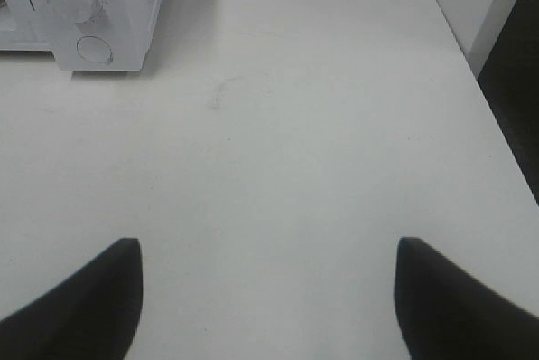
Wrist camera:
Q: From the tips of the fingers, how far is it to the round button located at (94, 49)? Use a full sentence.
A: The separation between the fingertips and the round button located at (94, 49) measures 17.3 inches.
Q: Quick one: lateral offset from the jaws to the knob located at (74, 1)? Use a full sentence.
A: Taken left-right from the claw, the knob located at (74, 1) is located 7.0 inches left.
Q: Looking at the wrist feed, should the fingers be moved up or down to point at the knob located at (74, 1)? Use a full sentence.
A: To point straight at the knob located at (74, 1), the robot's hand shifts in its camera picture up.
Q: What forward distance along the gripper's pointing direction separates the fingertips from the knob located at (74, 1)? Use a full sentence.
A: In the gripper's forward direction, the gap from the tips to the knob located at (74, 1) measures 13.9 inches.
